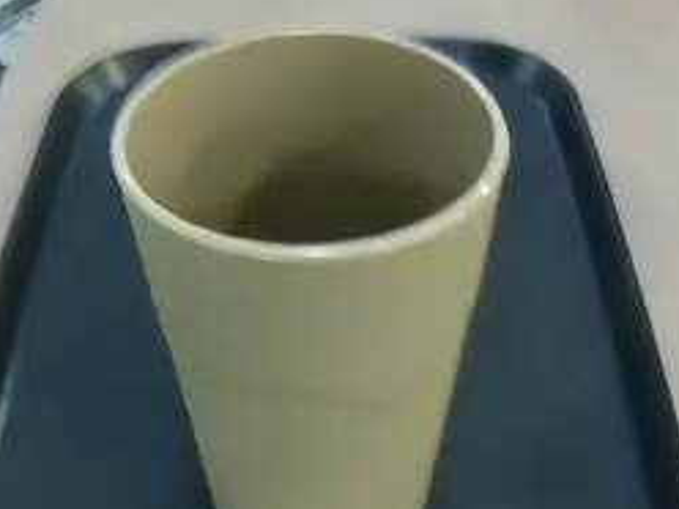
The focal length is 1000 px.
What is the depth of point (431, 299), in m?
0.203
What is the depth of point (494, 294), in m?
0.396
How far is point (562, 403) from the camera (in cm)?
35.7
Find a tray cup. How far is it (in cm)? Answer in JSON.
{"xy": [308, 179], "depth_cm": 26.8}
